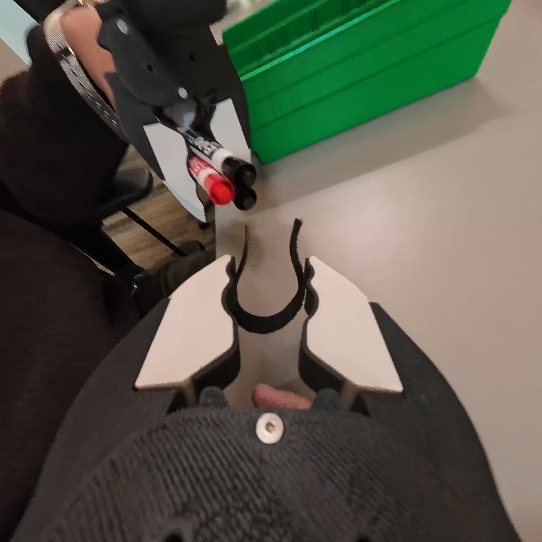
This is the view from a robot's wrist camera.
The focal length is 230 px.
Q1. does the camera sit more than 0.4 m from the green bin @ (366, 79)
(yes/no)
A1. No.

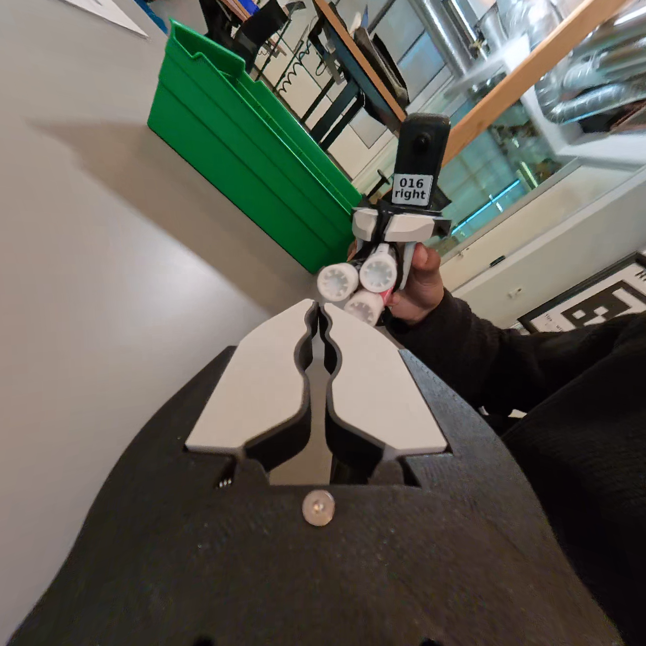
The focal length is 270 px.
Q2. does the camera sit more than 0.2 m from the green bin @ (251, 175)
(yes/no)
A2. Yes.

